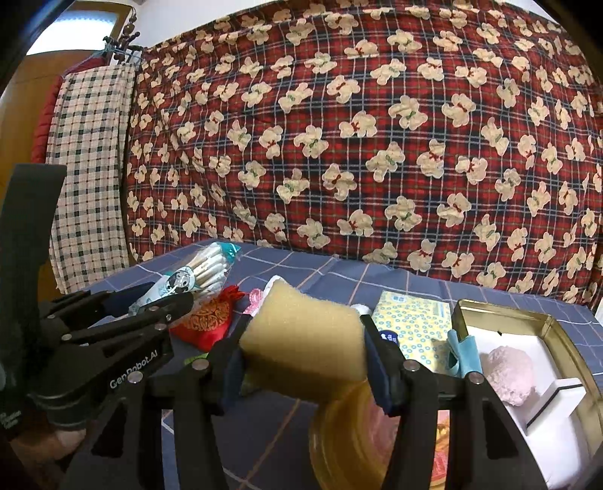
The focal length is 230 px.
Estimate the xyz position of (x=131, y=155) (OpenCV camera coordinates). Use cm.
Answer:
(-69.7, -41.8, 66.8)

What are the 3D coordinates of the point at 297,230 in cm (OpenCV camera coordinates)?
(-1.5, -6.7, 52.8)

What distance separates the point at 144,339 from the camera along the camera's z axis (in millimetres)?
84

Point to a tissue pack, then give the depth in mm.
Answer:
(415, 324), 203 mm

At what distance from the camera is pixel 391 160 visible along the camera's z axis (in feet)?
1.29

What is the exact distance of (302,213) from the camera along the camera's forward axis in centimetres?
50.4

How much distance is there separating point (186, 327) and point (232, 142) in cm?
45.9

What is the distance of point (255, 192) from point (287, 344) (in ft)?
1.59

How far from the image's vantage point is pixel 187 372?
0.07 m

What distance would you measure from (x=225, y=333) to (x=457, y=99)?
0.56 metres

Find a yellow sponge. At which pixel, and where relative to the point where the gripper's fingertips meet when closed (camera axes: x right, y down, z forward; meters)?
(305,339), offset (0.000, -0.002, -0.033)

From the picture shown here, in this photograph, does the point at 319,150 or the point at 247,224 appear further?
the point at 247,224

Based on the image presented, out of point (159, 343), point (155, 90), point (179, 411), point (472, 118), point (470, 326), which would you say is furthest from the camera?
point (155, 90)

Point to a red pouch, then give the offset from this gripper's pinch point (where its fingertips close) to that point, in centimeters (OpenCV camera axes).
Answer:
(211,320), offset (-10.7, 3.4, 11.5)

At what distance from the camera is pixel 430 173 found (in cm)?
37.7

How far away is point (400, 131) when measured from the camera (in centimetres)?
36.5

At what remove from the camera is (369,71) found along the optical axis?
34.9 cm

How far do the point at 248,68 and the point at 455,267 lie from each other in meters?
0.70

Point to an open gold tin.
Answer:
[565,347]

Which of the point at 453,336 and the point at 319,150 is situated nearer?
the point at 453,336

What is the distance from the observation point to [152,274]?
1.270ft
